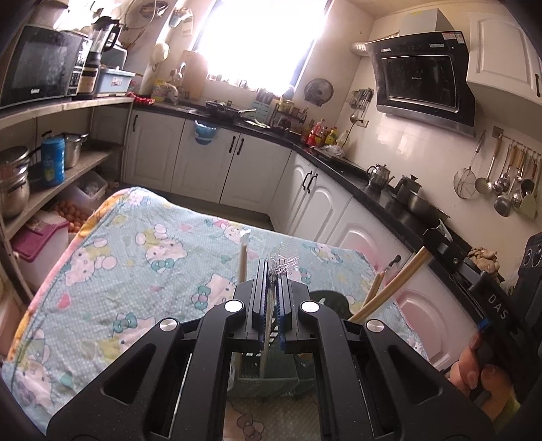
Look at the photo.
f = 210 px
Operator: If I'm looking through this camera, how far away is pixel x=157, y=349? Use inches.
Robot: 2.1 inches from the camera.
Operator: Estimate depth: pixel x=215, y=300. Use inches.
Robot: I'd say 12.7 inches.
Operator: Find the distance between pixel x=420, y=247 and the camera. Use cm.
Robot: Depth: 48.6 centimeters.
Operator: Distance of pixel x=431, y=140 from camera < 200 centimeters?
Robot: Yes.
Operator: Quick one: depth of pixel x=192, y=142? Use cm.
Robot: Close to 134.6 centimeters.
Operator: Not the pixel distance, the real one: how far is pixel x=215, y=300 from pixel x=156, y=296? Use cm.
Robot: Best guess: 9.9 centimeters.
